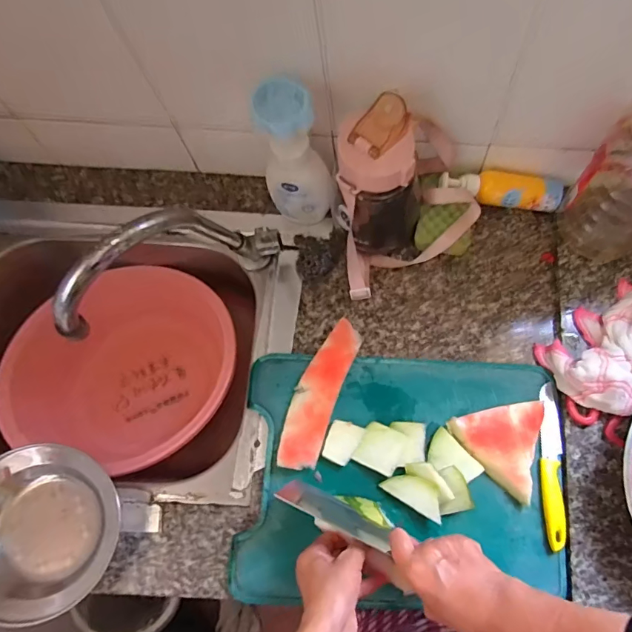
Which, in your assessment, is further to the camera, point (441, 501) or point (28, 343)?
point (28, 343)

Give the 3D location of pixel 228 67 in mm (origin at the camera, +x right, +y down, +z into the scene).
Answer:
(-101, -308, 651)

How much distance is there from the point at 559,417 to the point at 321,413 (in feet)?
0.976

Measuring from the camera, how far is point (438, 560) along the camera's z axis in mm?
395

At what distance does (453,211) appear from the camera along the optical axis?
0.600m

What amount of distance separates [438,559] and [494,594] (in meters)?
0.058

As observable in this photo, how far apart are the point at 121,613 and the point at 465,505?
822mm

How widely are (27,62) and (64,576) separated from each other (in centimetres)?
57.6

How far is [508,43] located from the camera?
0.445 meters

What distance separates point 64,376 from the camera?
708 millimetres

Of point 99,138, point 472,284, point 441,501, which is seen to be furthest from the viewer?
point 99,138

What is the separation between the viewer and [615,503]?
1.543ft

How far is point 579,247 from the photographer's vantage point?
22.95 inches

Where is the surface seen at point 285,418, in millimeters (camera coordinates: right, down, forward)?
(-33, 131, 572)

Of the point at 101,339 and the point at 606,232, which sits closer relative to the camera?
the point at 606,232

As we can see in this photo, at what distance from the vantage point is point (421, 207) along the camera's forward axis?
61.2 cm

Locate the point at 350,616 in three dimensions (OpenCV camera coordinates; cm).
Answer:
(3.2, 27.3, 38.7)

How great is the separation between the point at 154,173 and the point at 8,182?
0.195 meters

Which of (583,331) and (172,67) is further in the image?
(172,67)

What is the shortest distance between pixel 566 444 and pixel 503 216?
32.3 centimetres

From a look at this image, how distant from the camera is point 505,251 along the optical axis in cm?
61.2

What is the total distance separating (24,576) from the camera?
55.2 centimetres

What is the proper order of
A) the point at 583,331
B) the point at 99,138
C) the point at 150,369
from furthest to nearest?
the point at 150,369 → the point at 99,138 → the point at 583,331
